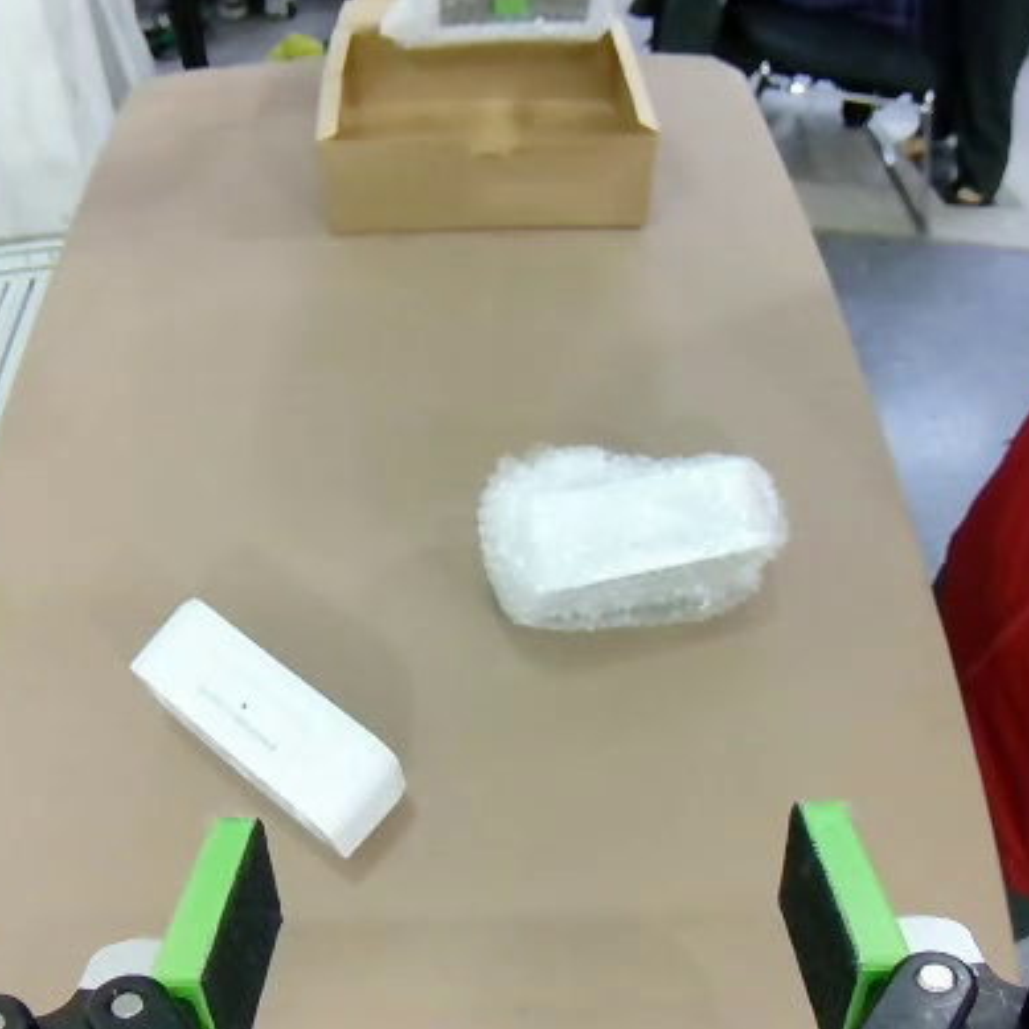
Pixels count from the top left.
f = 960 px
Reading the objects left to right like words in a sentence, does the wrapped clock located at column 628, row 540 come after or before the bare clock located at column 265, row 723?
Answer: After.
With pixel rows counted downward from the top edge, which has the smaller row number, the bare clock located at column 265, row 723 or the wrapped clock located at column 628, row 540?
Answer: The wrapped clock.
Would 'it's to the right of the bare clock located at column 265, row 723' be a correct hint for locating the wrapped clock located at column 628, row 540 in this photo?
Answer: Yes.
